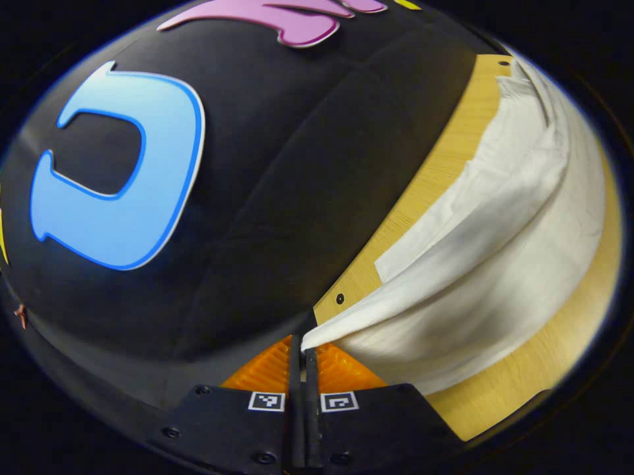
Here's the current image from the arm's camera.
distance the surface at (378,126) to the surface at (261,219): 23.2 cm
straight-line distance the surface at (402,195) to the surface at (325,117): 24.3 cm
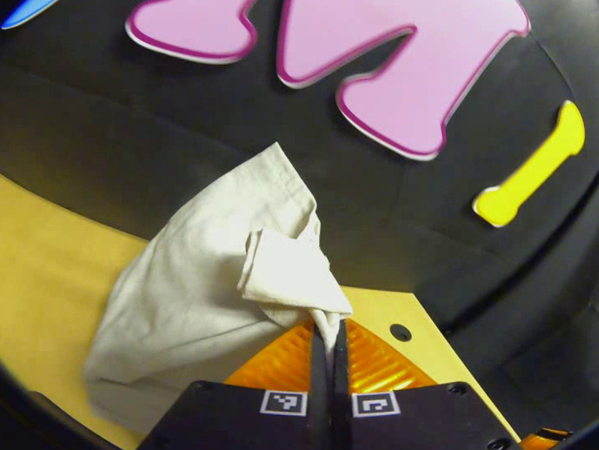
distance the surface at (290,351) to the surface at (531,357): 85.6 cm
straight-line distance the surface at (434,78) to the surface at (221,164): 23.2 cm
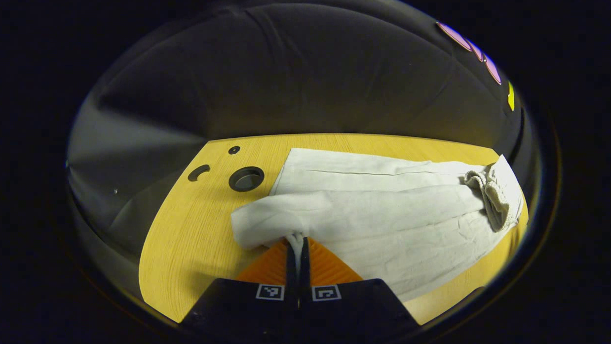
distance the surface at (307,275) to the surface at (385,105): 29.1 cm
straight-line distance the surface at (343,89) to the surface at (394,157): 15.6 cm
